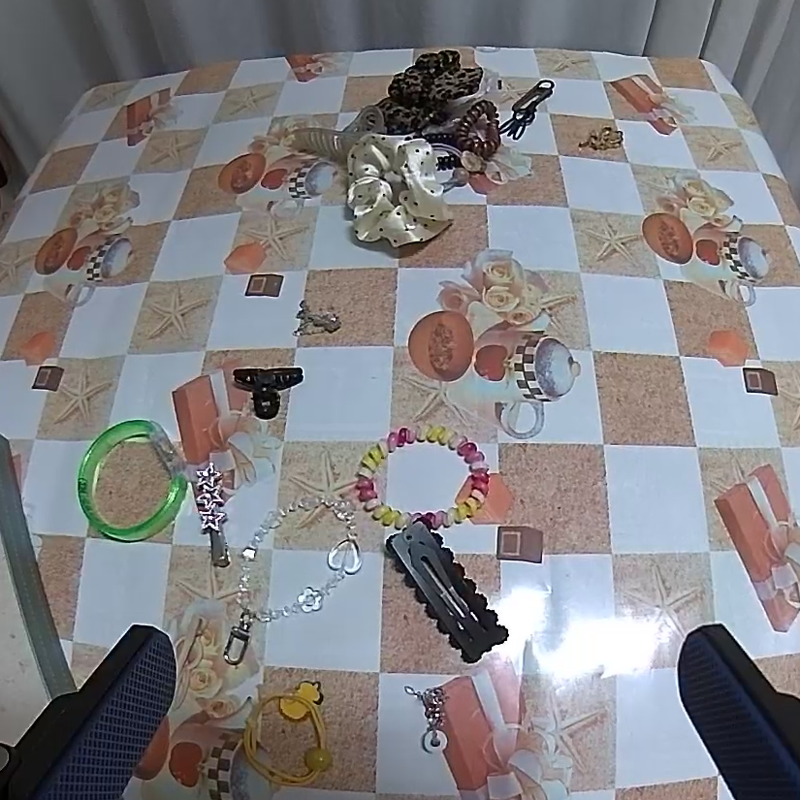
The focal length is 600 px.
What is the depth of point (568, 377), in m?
0.36
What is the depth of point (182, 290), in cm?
39.8
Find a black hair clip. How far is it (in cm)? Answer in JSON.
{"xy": [432, 572], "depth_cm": 31.4}
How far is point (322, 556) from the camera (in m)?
0.33
